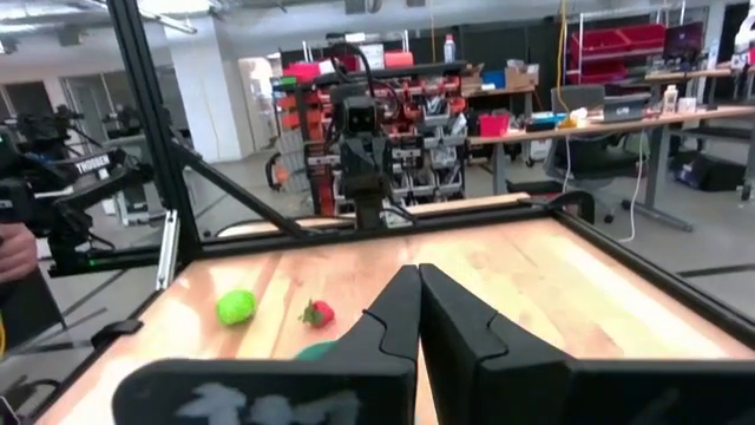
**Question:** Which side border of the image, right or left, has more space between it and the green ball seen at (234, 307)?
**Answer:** right

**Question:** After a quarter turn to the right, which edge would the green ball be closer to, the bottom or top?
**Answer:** top

